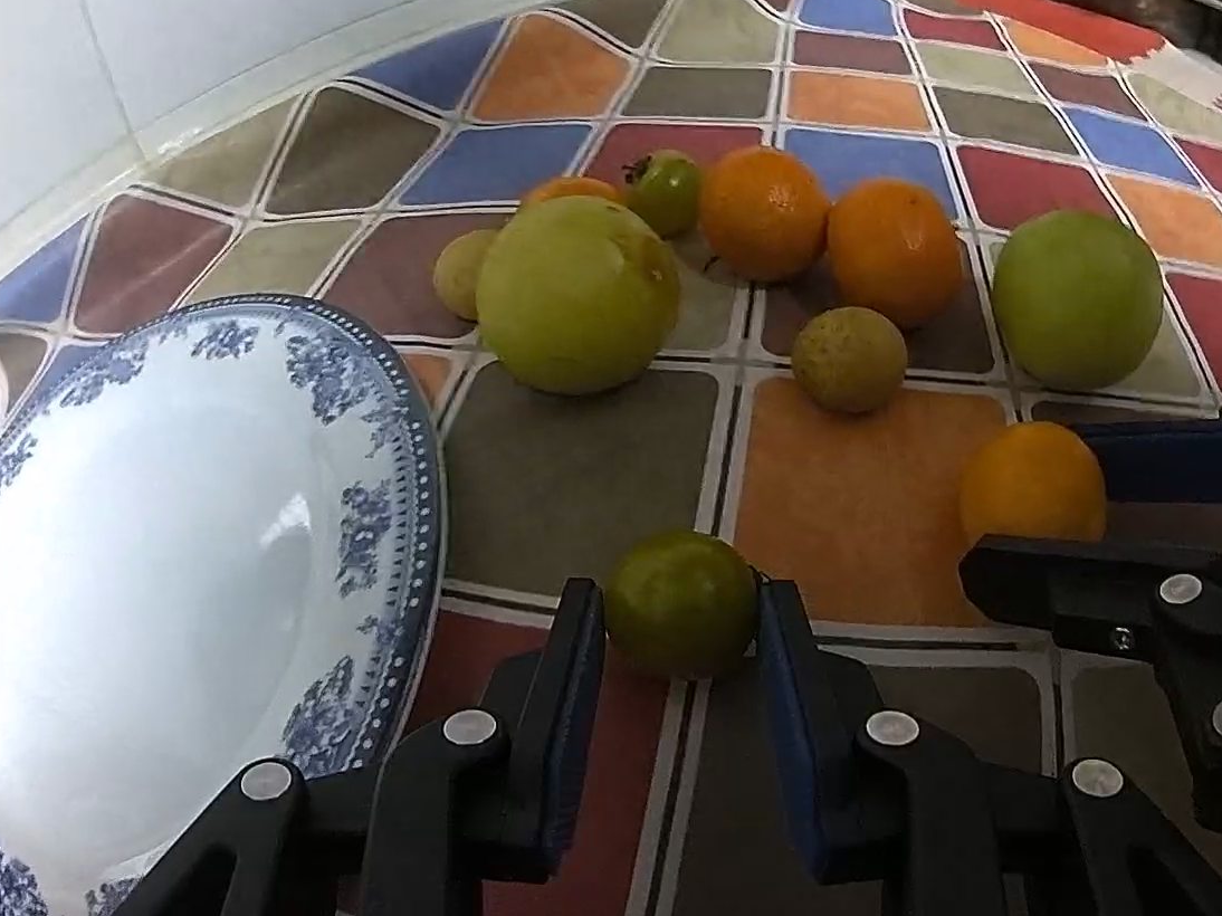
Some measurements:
Can I get the width of the small tan round fruit near (851,355)? Answer in centimetres. Return JSON.
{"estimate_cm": 2.9}

Depth of the small tan round fruit near (851,355) from the viewer? Answer in centimetres. Return JSON.
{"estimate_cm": 16.1}

